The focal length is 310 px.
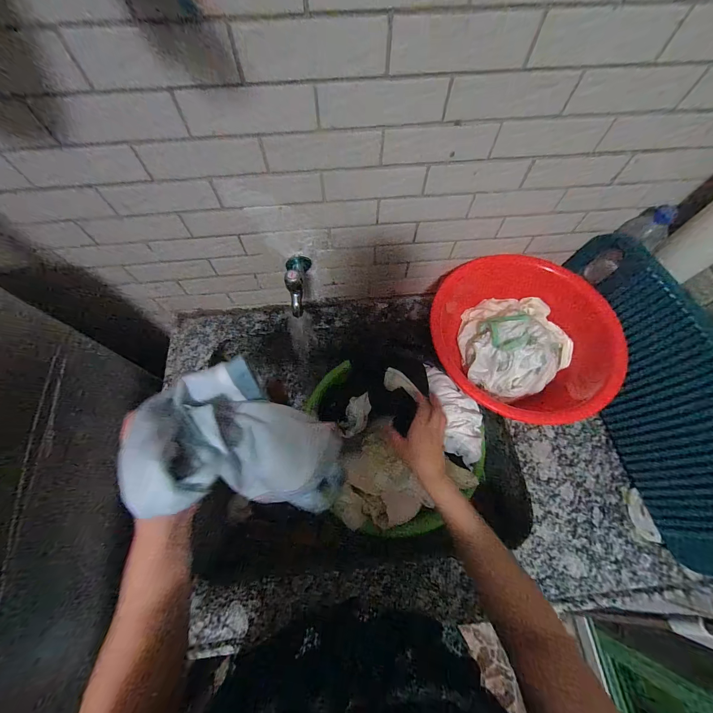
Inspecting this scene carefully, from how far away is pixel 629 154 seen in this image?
443 mm

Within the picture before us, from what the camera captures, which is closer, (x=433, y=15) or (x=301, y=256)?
(x=433, y=15)

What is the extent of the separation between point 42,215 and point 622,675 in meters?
1.889

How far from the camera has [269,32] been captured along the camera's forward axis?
0.969ft

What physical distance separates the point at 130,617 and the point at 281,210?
0.507 metres

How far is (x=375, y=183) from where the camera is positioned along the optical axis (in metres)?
0.446

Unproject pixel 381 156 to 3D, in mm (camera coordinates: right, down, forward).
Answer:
(33, -264, 408)

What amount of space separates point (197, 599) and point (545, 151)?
0.838 metres

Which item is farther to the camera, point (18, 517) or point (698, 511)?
point (698, 511)

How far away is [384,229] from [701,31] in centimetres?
39.3

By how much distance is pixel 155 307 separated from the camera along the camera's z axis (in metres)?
0.674

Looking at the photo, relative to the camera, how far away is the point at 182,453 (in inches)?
9.37

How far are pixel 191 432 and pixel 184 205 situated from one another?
1.193 ft

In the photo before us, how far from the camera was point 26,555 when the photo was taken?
1.253 feet

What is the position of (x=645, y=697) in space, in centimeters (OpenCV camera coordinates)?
(87.8, 103.5, 94.0)

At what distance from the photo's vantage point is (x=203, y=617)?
478 mm

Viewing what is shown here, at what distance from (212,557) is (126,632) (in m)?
0.381

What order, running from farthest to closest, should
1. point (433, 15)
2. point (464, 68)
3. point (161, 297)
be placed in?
point (161, 297) > point (464, 68) > point (433, 15)

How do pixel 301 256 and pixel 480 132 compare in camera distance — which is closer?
pixel 480 132

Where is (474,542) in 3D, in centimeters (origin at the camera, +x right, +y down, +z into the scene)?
(14.9, 23.5, 39.1)

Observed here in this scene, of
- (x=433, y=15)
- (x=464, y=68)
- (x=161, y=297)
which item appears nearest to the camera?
(x=433, y=15)

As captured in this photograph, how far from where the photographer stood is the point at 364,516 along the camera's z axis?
582mm

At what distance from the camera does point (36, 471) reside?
393 mm
